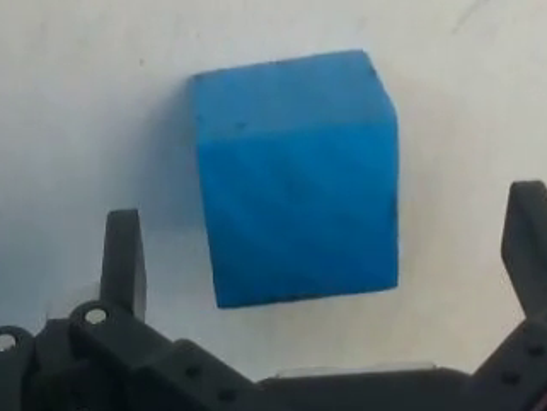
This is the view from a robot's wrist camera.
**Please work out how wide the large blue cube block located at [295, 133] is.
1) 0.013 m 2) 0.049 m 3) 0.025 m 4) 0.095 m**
2

